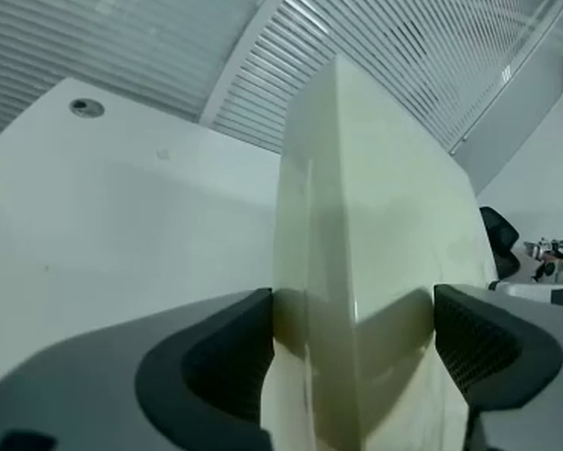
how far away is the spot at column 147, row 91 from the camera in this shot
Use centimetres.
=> 45.6 cm
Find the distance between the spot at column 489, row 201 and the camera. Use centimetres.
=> 150.6 cm
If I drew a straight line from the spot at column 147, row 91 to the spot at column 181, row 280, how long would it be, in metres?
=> 0.433 m
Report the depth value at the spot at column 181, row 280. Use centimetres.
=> 28.2 cm
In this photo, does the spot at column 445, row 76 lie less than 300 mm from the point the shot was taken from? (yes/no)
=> No
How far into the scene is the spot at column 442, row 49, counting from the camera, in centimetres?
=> 48.5 cm
